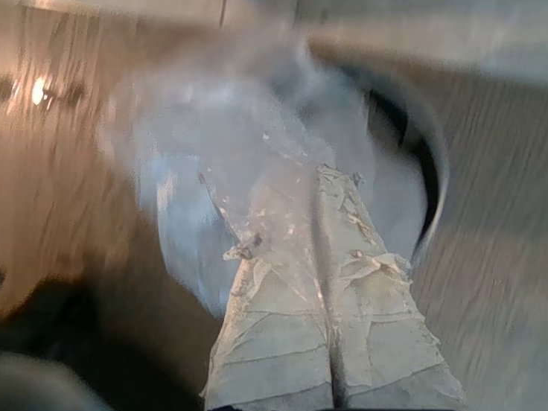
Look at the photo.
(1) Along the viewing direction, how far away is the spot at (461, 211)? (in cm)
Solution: 66.7 cm
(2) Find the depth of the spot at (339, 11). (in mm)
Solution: 637 mm
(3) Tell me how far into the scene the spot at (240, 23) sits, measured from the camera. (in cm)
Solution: 65.5 cm
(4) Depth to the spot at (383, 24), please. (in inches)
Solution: 24.9 in
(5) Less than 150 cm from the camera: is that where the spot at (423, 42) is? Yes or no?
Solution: Yes
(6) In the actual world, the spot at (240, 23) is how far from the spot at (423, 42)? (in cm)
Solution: 24.4 cm
